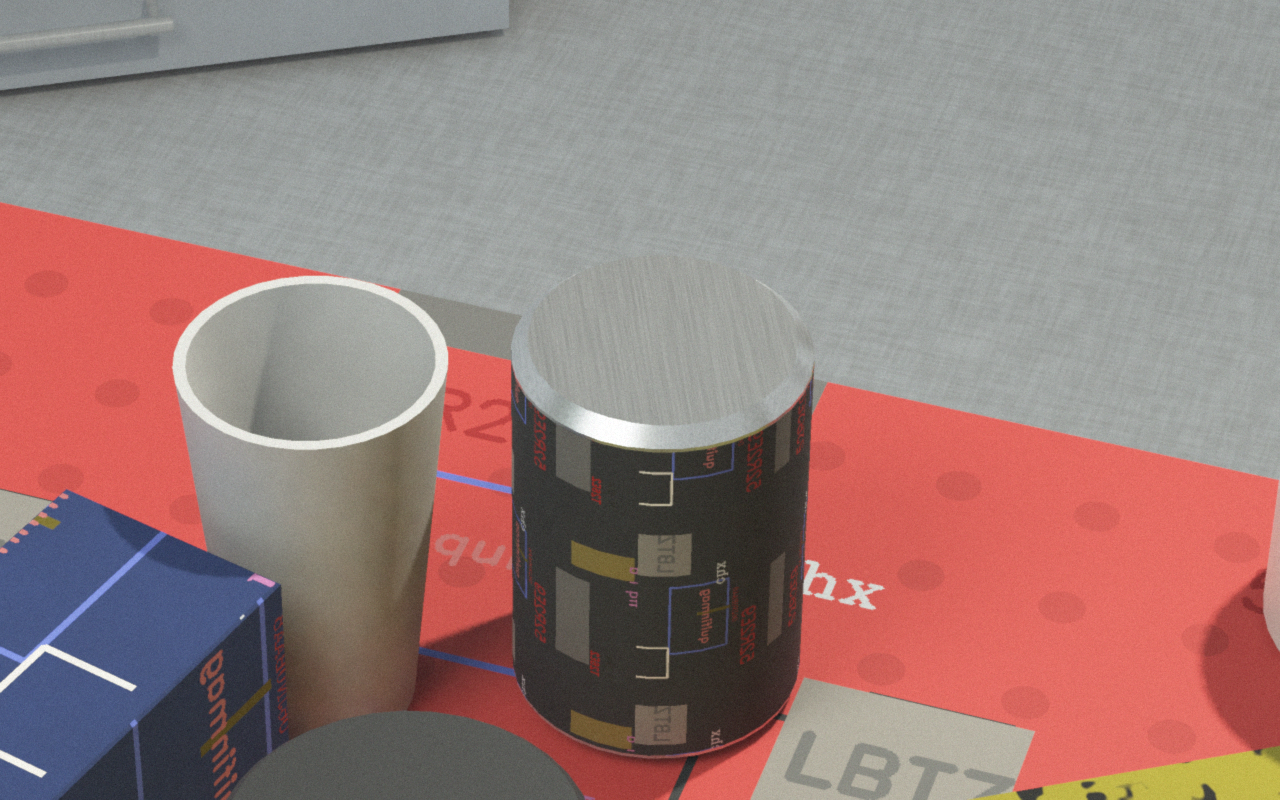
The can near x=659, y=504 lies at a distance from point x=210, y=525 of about 11.2 centimeters.
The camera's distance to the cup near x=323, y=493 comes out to 107.8 centimeters.
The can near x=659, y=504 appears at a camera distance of 108.2 centimeters.
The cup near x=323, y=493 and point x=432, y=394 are 3.5 centimeters apart.
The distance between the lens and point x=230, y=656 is 106.9 centimeters.
